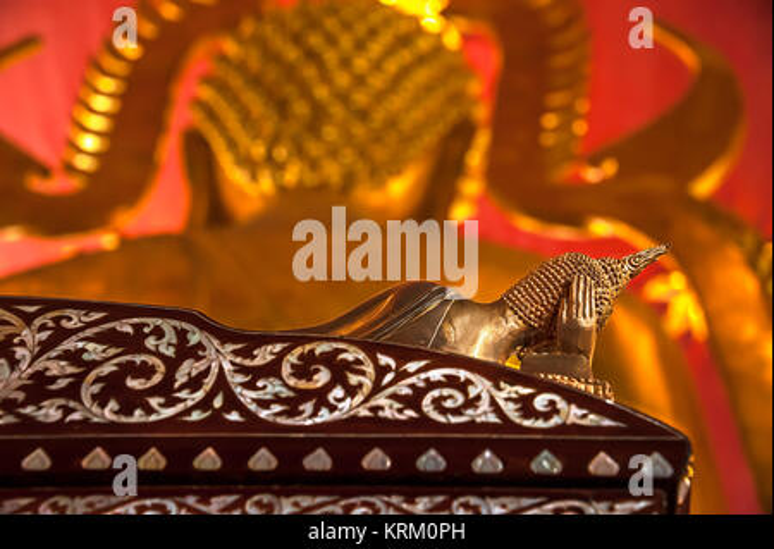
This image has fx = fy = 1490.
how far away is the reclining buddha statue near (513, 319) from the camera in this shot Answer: Approx. 1.3 m
